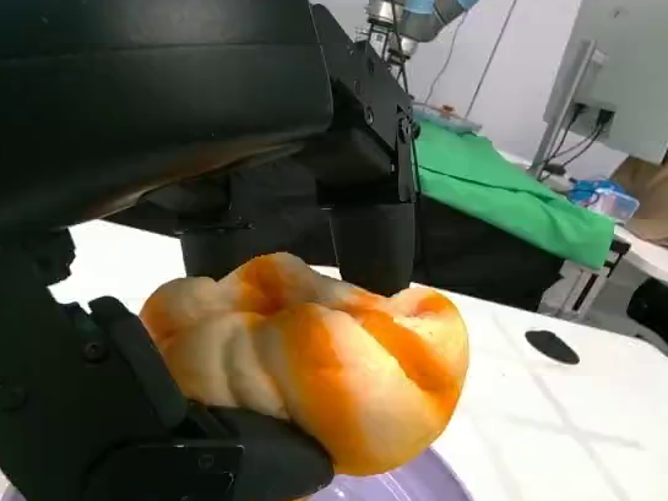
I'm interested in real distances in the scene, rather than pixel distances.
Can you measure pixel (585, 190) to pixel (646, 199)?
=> 121 millimeters
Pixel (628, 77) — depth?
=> 1061 millimeters
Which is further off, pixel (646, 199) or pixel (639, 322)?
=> pixel (639, 322)
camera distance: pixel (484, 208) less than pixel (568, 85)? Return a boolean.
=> true
